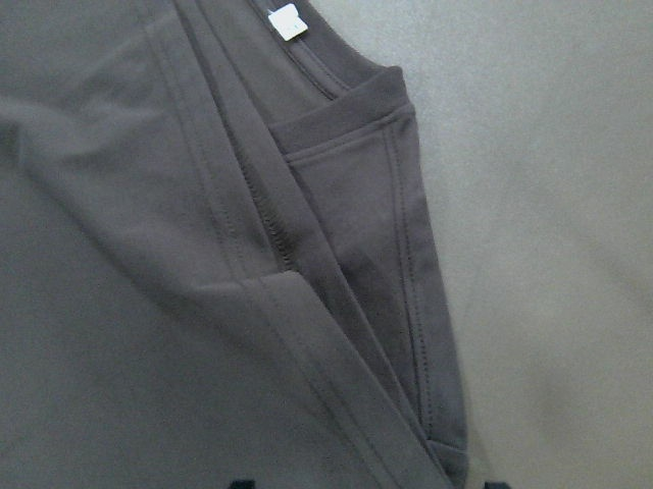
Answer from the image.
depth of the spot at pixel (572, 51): 19.1 centimeters.
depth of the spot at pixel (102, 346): 21.4 centimeters.
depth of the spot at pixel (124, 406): 20.6 centimeters.
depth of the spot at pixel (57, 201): 23.5 centimeters.
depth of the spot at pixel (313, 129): 20.8 centimeters.
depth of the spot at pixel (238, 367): 19.5 centimeters.
